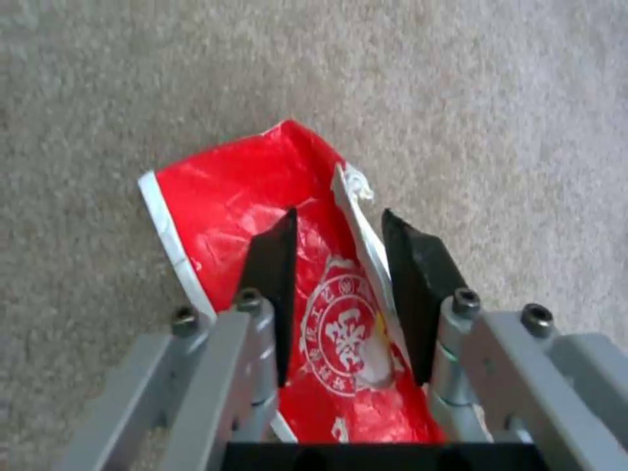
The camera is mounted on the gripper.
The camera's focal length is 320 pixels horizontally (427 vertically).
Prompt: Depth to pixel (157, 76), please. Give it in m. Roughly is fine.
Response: Depth: 0.13 m.

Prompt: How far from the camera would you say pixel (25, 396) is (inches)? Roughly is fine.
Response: It's roughly 4 in from the lens.

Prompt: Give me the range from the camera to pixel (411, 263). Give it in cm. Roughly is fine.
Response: Maybe 11 cm.

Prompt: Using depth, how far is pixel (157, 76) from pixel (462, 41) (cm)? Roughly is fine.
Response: Estimated: 20 cm.

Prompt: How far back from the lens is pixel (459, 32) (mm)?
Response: Looks like 226 mm.

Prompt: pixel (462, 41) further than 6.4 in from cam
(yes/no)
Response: yes

